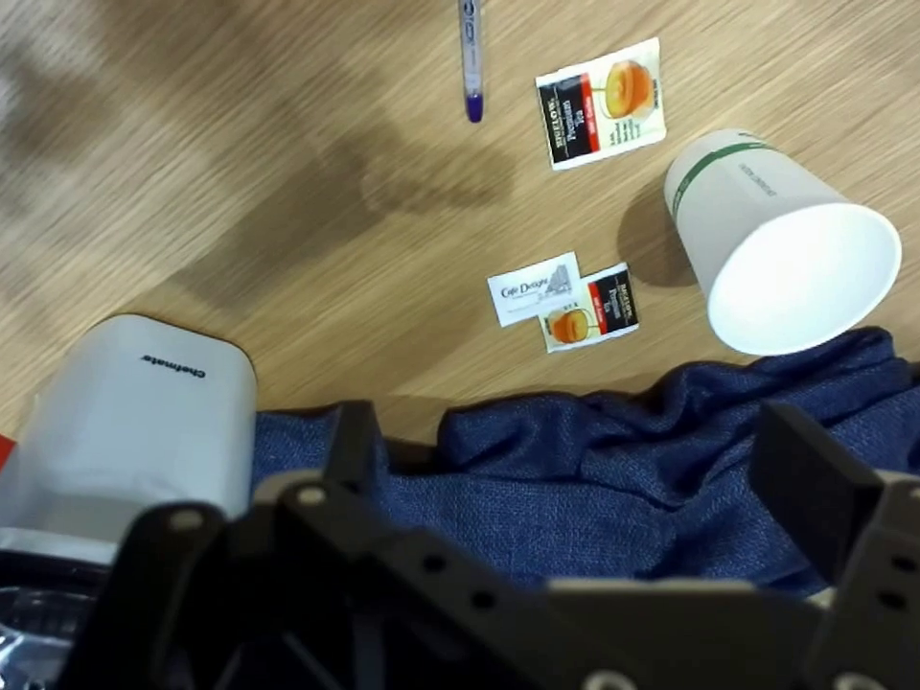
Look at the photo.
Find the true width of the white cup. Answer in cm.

approx. 12.1 centimeters

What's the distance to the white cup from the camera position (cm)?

approx. 31.6 centimeters

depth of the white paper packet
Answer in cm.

approx. 44.8 centimeters

